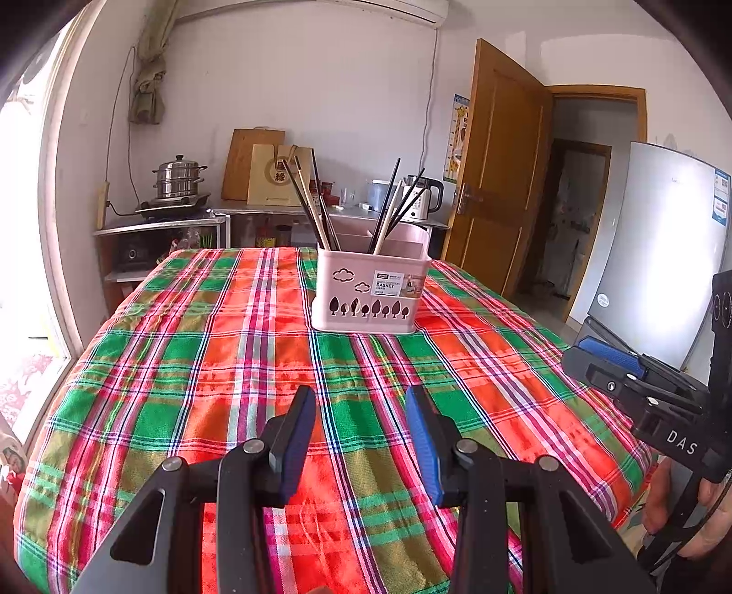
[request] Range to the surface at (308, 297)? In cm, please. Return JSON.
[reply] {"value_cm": 44.9}
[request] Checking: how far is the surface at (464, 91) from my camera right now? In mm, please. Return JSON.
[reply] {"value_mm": 1399}
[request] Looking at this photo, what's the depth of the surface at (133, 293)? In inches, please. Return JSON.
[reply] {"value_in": 14.5}
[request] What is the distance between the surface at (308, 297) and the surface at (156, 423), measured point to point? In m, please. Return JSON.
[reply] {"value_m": 0.306}
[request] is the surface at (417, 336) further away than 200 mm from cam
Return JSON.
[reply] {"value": true}
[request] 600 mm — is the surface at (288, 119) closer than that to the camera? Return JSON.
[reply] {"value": false}
